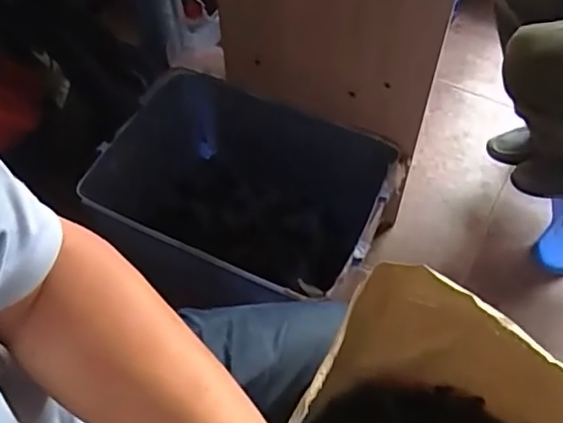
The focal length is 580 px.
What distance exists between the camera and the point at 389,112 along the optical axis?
1.039m

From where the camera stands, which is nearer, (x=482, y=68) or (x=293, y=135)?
(x=293, y=135)

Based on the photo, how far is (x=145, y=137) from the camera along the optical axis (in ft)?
3.592

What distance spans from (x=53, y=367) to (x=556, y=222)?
109.1 centimetres

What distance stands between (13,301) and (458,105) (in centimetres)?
135.7

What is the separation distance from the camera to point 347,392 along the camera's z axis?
66.7 centimetres

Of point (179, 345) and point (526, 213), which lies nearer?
point (179, 345)

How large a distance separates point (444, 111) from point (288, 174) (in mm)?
482

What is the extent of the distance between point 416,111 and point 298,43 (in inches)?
9.31

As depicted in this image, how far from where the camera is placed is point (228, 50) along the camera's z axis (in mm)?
1098

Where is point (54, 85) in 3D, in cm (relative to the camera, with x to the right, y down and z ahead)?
(-55.5, -30.8, 142.4)

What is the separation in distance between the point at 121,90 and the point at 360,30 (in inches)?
20.19

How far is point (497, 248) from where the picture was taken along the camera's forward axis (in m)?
1.295

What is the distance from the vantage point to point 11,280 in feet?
1.060

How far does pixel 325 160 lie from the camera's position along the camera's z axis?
122.6cm

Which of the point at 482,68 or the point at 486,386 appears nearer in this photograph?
the point at 486,386

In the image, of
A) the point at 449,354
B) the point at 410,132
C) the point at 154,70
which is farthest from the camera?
the point at 154,70

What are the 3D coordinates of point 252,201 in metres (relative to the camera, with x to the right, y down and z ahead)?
(-0.064, -0.023, 1.288)

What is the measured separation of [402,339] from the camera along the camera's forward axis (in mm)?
603

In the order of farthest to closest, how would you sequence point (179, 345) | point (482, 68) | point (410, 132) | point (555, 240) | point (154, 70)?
point (482, 68) > point (154, 70) > point (555, 240) > point (410, 132) > point (179, 345)

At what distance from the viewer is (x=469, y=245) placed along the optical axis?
1330mm

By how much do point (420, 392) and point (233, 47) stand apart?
70.0 cm

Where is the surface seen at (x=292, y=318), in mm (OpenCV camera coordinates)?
(12, 118, 641)
